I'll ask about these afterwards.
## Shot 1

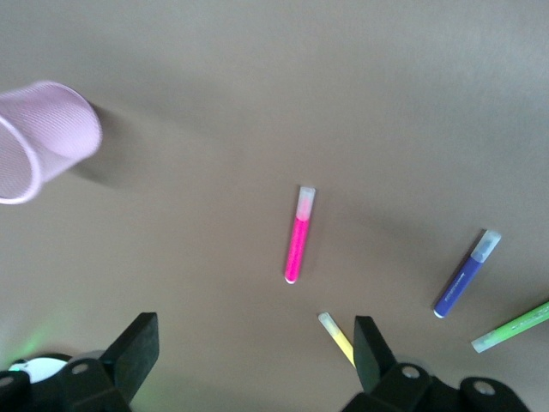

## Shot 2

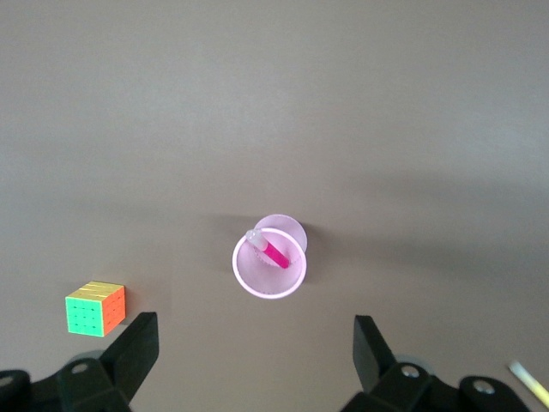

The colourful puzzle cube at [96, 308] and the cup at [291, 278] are 305 millimeters apart.
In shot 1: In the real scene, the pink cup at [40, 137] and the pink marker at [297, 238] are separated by 264 millimeters, point to point.
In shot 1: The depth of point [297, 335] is 483 millimeters.
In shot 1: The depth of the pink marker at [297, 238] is 383 millimeters.
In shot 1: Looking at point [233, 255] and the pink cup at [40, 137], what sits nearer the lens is the pink cup at [40, 137].
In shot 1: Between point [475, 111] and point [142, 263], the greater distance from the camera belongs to point [142, 263].
